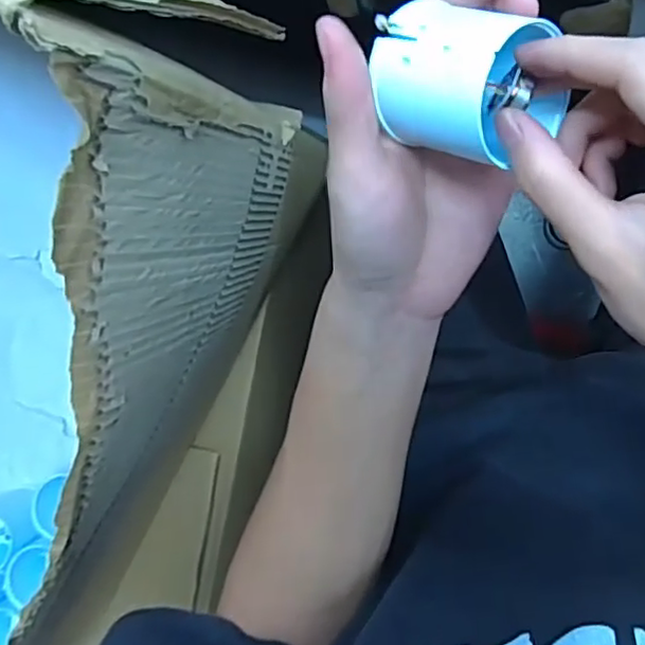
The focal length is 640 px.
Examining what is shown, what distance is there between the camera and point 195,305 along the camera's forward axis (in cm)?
42.1

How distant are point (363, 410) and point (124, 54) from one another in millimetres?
176

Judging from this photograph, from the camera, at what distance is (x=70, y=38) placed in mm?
211

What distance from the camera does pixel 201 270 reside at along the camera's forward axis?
0.407 metres

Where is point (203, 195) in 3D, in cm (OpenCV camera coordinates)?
(-6.2, -7.4, 36.9)

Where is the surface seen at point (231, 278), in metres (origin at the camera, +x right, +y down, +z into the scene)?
(-0.056, -0.036, 0.461)

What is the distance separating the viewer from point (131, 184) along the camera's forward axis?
299 mm

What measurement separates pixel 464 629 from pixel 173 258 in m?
0.224

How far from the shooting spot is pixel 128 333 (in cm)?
34.7

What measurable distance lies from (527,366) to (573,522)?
0.173 meters

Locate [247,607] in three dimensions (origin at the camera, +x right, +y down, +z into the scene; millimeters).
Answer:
(-29, 132, 368)

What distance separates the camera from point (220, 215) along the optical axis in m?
0.406

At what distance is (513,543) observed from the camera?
345mm

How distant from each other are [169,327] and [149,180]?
0.108 m

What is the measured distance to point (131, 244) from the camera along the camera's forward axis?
31.8 centimetres

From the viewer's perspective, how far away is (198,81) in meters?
0.306
